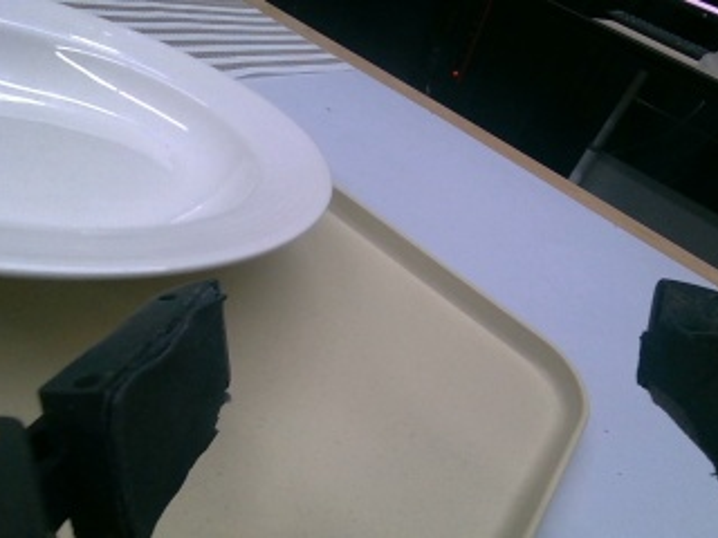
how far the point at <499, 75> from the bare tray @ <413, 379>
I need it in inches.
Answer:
It comes to 68.5 inches.
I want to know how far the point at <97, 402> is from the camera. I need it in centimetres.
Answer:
Roughly 6.0 centimetres.
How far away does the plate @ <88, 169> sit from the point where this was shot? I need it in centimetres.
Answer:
I'd say 23.6 centimetres.
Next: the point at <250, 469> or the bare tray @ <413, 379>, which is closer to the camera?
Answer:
The point at <250, 469>, it seems.
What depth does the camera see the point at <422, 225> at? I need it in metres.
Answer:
It's roughly 0.302 metres from the lens.
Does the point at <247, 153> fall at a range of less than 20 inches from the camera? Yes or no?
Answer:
Yes.
